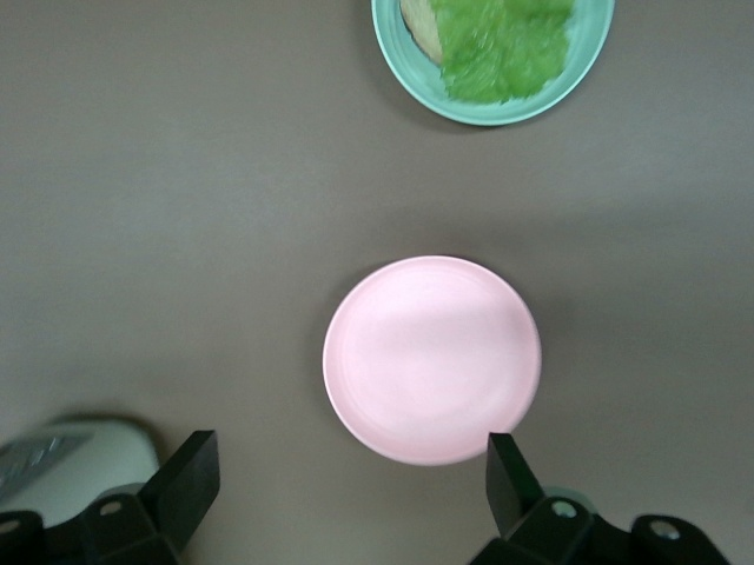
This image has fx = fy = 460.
[INFO] the pink plate at x=430, y=359 ahead of fingertips along the approach axis: 28 cm
[INFO] the pink plate at x=430, y=359 offset from gripper (L/R): right: 6 cm
